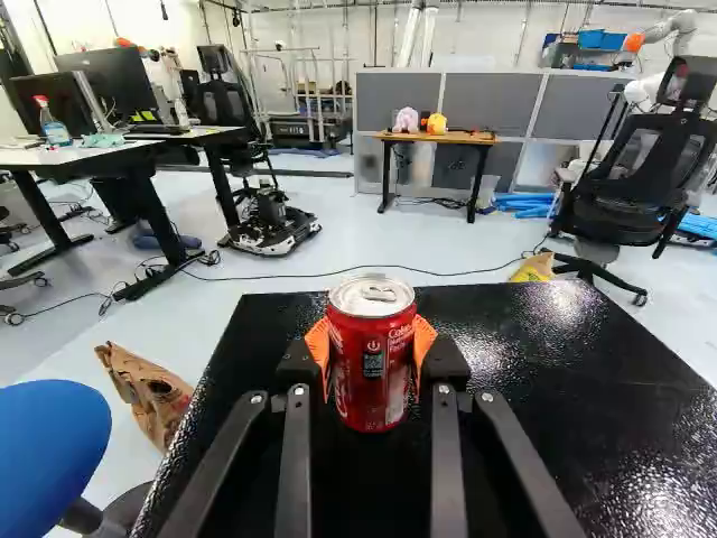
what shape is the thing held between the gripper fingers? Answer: Cylindrical
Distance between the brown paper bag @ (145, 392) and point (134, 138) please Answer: Just about 1.41 m.
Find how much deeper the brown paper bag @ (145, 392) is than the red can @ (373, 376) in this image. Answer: It's 0.62 m farther away.
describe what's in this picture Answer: A gripper with orange fingertips holds a red Coca-Cola can over a glossy black table, in a lab or workshop with desks, office chairs and grey partitions behind.
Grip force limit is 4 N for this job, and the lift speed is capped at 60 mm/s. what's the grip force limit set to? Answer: The grip force limit is 4 N.
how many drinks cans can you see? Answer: Just one
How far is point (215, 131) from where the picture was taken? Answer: 1.62 m or so.
